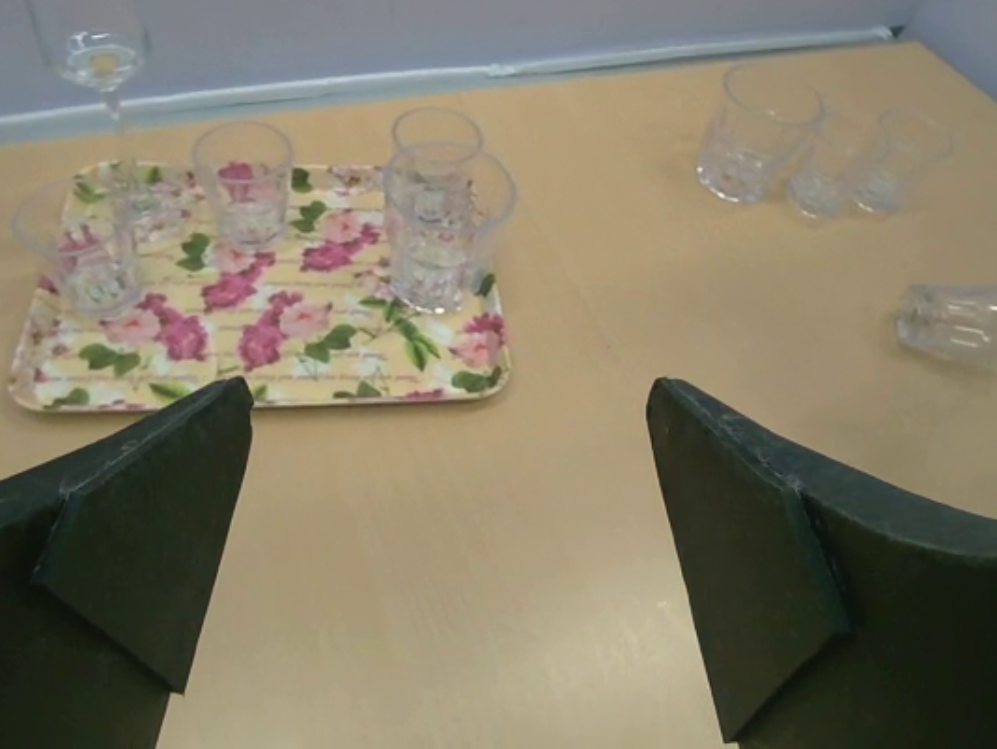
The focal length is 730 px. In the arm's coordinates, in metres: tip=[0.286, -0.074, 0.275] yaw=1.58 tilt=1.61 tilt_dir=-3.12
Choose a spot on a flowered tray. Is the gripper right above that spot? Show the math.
Flowered tray: pixel (299, 318)
Where the gripper would land: (399, 710)
Offset right in the image ≈ -0.083 m
Offset up in the image ≈ 0.229 m
Image right, in the arm's axes = (cos(yaw), sin(yaw)) = (cos(1.58), sin(1.58)) = (-0.009, 1.000)
Image up, in the arm's axes = (-sin(yaw), cos(yaw)) = (-1.000, -0.009)
Move = offset right * image right + offset up * image up = -0.083 * (-0.009, 1.000) + 0.229 * (-1.000, -0.009) = (-0.228, -0.085) m
Goal = tip + move = (0.286, -0.074) + (-0.228, -0.085) = (0.058, -0.159) m
Distance to move = sqrt((-0.228)^2 + (-0.085)^2) = 0.243 m
Lined up (within 0.02 m)? 0.243 >= 0.02, so no
